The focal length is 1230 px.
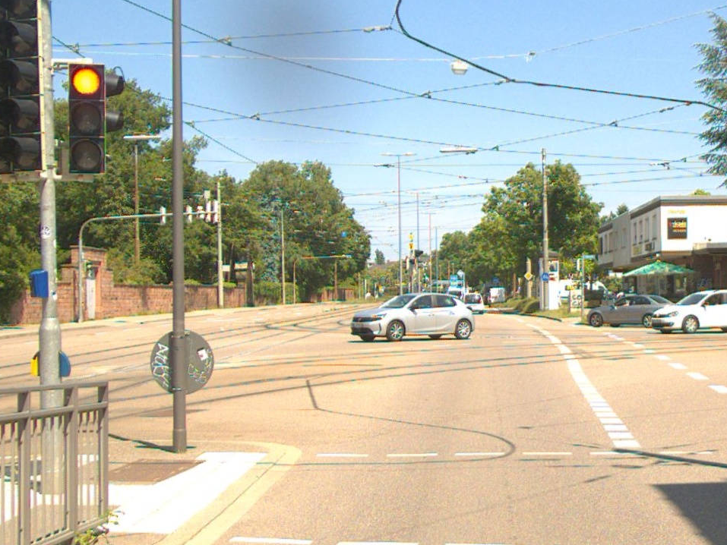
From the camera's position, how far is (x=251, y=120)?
2840cm

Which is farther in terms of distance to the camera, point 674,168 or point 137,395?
point 674,168

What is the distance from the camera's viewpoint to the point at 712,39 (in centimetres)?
6564

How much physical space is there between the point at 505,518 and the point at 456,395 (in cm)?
989

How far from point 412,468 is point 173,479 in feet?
6.75

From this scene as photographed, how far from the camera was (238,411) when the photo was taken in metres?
16.2

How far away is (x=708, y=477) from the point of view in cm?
998

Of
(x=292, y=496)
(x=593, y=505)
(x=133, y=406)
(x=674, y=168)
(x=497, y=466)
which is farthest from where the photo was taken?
(x=674, y=168)

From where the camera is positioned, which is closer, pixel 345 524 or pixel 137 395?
pixel 345 524

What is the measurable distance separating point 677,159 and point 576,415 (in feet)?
78.3

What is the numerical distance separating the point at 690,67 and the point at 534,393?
50.1m

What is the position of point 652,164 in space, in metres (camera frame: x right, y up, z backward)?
(9.20, 3.30, -38.53)

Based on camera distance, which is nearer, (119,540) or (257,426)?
(119,540)

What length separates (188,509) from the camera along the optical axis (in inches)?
352

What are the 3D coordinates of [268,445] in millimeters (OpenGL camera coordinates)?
(-949, -1662, -12549)

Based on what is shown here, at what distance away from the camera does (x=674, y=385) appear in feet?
63.0

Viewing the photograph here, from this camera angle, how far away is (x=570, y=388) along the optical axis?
63.3 feet

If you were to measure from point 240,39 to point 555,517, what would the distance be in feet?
44.2

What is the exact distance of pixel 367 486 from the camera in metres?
10.0

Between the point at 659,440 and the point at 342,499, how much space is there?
14.2 ft

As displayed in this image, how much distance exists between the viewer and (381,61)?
1497 inches

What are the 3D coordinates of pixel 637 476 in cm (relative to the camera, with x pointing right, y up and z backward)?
(229, -164, -1009)

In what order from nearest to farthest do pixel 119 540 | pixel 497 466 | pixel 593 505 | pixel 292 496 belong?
1. pixel 119 540
2. pixel 593 505
3. pixel 292 496
4. pixel 497 466
